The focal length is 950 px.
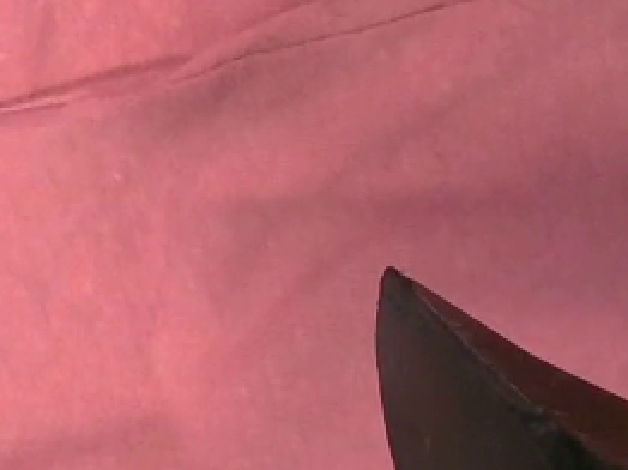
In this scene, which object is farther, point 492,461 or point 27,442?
point 27,442

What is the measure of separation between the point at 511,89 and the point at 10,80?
10.9cm

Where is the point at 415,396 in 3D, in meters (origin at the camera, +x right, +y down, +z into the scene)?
(0.013, 0.021, 0.128)

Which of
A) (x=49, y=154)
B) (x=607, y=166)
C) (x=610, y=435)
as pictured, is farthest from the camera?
(x=49, y=154)

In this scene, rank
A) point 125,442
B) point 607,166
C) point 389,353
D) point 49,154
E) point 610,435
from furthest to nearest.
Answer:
point 125,442, point 49,154, point 607,166, point 389,353, point 610,435

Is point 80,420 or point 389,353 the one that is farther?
point 80,420

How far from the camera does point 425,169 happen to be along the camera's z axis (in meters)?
0.20

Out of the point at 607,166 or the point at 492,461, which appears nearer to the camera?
the point at 492,461

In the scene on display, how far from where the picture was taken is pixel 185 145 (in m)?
0.20

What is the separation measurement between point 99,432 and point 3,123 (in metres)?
0.08

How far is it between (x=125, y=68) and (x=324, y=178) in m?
0.05

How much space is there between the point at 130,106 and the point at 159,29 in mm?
18

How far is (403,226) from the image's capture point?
201 millimetres

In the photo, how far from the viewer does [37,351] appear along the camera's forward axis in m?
0.23

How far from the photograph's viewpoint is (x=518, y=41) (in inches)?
7.24

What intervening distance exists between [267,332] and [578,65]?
0.09 m

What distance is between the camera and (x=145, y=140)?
20.5 centimetres

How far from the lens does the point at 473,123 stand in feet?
0.63

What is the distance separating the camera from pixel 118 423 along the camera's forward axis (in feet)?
0.76

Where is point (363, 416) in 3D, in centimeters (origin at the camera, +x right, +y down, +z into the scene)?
(1.0, 4.0, 21.7)

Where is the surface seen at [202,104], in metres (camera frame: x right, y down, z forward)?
(-0.024, -0.028, 0.200)

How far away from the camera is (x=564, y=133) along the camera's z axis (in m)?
0.19

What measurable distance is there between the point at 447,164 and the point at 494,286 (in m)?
0.03
